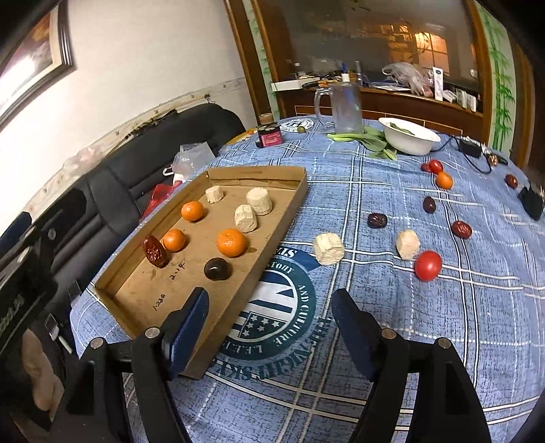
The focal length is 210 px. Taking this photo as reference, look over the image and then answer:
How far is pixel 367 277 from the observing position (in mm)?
190

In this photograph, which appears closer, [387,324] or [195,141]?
[387,324]

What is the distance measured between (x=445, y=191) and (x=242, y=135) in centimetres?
126.0

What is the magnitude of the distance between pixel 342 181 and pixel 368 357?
0.304 meters

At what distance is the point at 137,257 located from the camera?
0.277m

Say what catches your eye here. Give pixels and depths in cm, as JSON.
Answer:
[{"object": "white bowl", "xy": [409, 140], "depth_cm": 32.2}, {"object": "tomato", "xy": [428, 265], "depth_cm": 15.9}, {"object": "shallow cardboard tray", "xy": [273, 235], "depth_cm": 22.0}, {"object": "cloth", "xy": [375, 191], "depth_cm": 28.9}]

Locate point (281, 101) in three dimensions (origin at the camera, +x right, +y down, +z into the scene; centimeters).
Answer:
(7.9, -88.6, 117.6)

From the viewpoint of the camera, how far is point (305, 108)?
109.0 centimetres

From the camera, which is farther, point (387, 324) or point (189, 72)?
point (189, 72)

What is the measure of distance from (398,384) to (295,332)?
5.25 inches

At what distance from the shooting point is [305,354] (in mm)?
152

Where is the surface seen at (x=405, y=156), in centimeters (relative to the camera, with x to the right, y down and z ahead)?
(28.9, -16.6, 35.3)

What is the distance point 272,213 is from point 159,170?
100.0cm

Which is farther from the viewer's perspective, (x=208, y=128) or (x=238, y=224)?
(x=208, y=128)

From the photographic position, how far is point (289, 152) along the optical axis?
0.440 m

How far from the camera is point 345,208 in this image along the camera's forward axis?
275 mm

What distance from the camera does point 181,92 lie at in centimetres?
112.4

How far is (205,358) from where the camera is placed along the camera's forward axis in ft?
0.489
